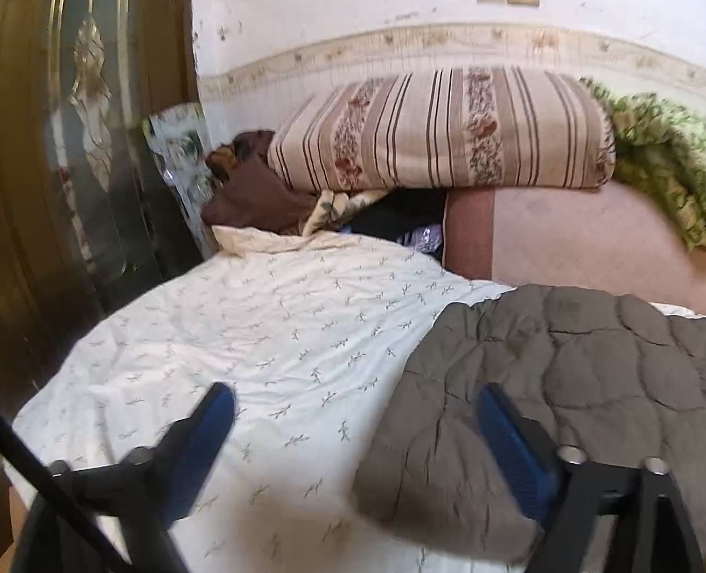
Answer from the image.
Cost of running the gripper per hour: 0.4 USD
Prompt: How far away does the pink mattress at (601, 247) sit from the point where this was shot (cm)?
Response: 49.4

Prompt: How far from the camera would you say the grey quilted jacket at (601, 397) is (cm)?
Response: 19.3

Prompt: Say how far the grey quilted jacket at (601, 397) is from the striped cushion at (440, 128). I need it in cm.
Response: 54.4

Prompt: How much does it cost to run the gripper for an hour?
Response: Running the gripper costs 0.4 USD per hour.

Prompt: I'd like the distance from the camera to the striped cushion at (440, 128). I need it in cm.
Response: 57.2

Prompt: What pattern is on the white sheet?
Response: The white sheet has a scattered print of small, dark, sprig-like marks.

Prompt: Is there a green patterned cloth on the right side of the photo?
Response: Yes, a green patterned cloth hangs at the upper right.

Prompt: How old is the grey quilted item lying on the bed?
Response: The photo doesn't show how old the grey quilted item is, so I can't tell.

